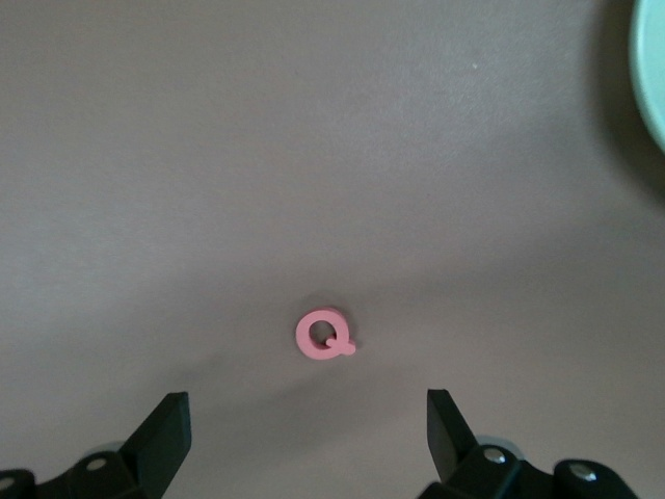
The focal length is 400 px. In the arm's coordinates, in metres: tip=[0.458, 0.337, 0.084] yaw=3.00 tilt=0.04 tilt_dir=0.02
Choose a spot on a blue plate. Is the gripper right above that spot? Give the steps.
Blue plate: at (647, 36)
Going straight down, the gripper lands at: (322, 327)
Offset right in the picture ~ 0.182 m
Offset up in the picture ~ 0.167 m
Picture right, in the arm's axes = (cos(yaw), sin(yaw)) = (cos(3.00), sin(3.00)) = (-0.990, 0.141)
Picture up, in the arm's axes = (-sin(yaw), cos(yaw)) = (-0.141, -0.990)
Move = offset right * picture right + offset up * picture up = 0.182 * (-0.990, 0.141) + 0.167 * (-0.141, -0.990) = (-0.204, -0.140) m
New position = tip + move = (0.458, 0.337) + (-0.204, -0.140) = (0.254, 0.197) m
Length of the move = sqrt((-0.204)**2 + (-0.140)**2) = 0.247 m
Lined up (within 0.02 m)? 0.247 >= 0.02, so no
